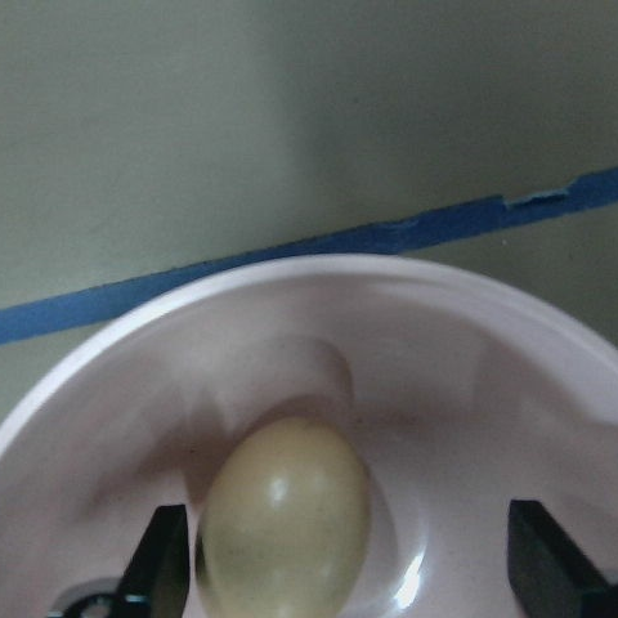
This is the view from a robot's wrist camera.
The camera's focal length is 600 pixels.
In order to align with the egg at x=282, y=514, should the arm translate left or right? left
